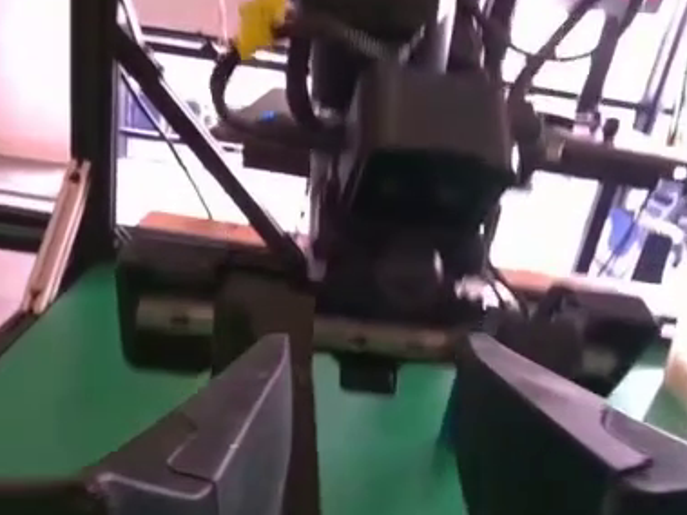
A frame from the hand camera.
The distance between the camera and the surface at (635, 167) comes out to 936 mm.
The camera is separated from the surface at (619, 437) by 67 mm.
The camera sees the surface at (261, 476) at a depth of 79 mm.
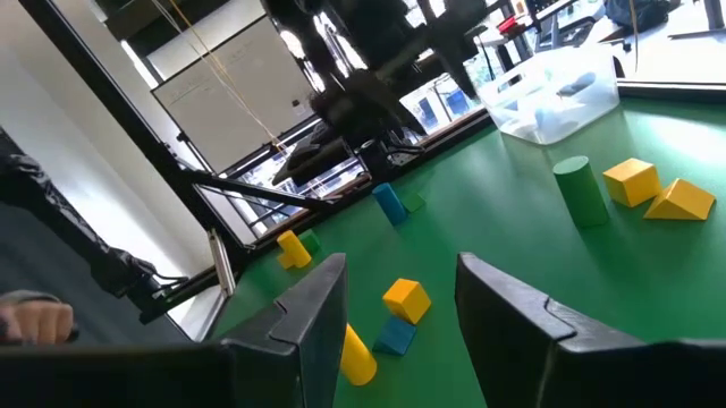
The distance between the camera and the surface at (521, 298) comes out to 75 mm.
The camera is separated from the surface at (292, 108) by 3193 mm.
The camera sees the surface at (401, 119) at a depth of 315 mm.
